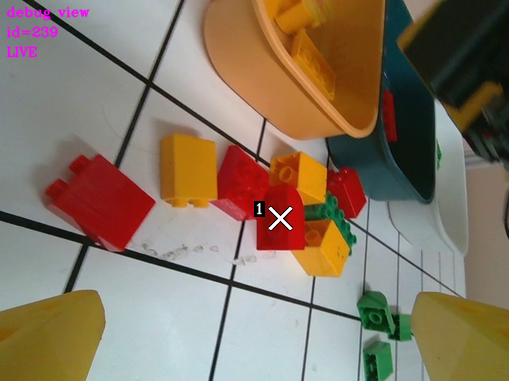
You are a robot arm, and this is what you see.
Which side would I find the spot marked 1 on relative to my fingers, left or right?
right
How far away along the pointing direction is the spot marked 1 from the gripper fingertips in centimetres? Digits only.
12.8
